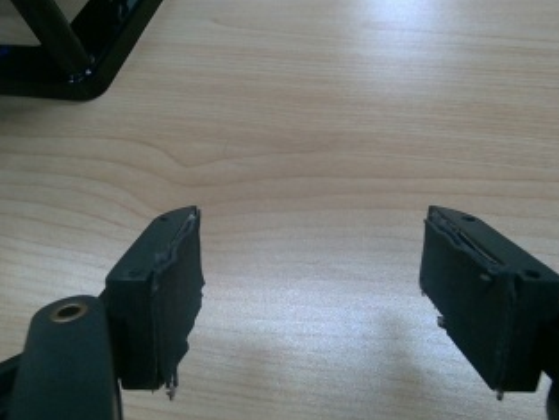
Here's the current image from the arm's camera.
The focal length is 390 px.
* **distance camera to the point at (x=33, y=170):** 192 mm
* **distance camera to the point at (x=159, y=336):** 71 mm
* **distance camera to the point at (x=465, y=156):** 168 mm
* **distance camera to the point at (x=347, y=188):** 167 mm
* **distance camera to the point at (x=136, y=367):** 71 mm
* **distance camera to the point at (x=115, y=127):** 200 mm
